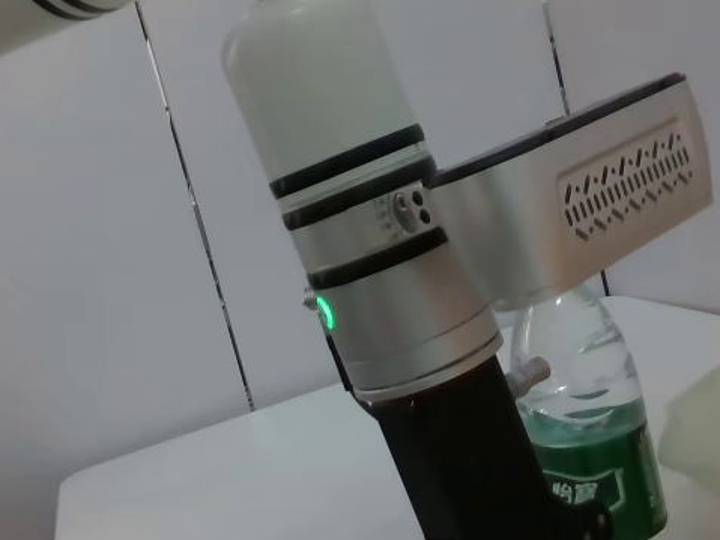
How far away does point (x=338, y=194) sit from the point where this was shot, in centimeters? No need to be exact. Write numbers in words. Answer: thirty-one centimetres
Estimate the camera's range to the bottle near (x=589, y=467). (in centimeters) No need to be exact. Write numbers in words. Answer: forty-three centimetres
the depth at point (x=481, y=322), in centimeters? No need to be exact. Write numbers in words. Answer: thirty-two centimetres
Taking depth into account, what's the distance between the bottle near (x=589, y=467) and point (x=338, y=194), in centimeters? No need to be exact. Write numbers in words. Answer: twenty centimetres
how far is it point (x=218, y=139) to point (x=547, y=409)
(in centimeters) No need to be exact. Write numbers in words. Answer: fifty-three centimetres
